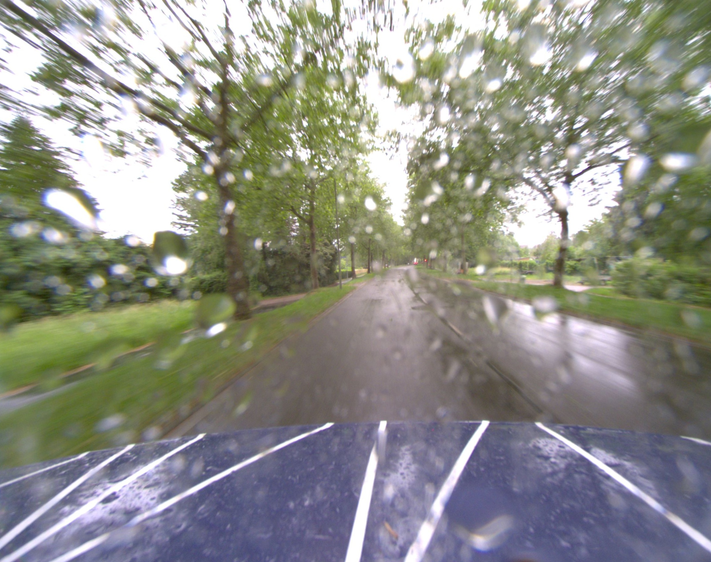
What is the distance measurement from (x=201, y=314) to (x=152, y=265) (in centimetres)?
908

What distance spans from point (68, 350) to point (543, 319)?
15956mm

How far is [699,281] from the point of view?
14406mm

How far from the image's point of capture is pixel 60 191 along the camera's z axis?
989cm

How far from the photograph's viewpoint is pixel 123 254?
24373 millimetres

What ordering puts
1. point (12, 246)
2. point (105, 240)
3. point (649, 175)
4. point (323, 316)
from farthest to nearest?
point (105, 240) → point (12, 246) → point (649, 175) → point (323, 316)

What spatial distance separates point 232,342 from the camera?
281 inches

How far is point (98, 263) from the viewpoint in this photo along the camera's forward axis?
2127 centimetres

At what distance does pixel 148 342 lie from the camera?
13.5 m

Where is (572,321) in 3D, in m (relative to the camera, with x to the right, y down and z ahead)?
(6.43, 1.19, 8.34)

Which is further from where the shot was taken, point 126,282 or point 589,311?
point 126,282

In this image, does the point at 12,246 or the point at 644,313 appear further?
the point at 12,246

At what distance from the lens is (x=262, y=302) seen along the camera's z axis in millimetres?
28302

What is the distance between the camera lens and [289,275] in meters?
32.8

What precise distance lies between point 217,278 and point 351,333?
94.0 ft

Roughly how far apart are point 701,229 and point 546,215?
8.13 meters

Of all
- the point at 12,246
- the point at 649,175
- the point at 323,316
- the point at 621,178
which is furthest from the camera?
the point at 621,178

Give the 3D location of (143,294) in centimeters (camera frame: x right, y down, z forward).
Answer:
(-1535, 93, 2397)

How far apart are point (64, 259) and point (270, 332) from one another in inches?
777

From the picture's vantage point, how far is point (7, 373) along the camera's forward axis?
30.9 ft

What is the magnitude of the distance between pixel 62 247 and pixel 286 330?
22.9m

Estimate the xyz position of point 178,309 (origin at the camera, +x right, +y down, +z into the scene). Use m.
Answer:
(-10.78, 1.73, 20.02)
